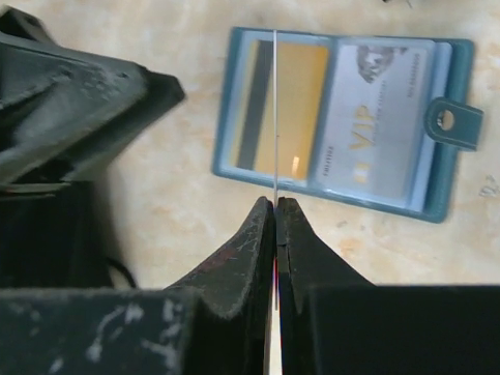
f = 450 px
In normalised coordinates running from -1 at the left edge to +1 at the right edge, is the card holder at x=372, y=91's horizontal coordinate positive or negative?
a. negative
b. positive

b.

Would a gripper nudging the grey-silver credit card at x=389, y=70 straight to the image's closest side edge push it left or right?
a. right
b. left

a.

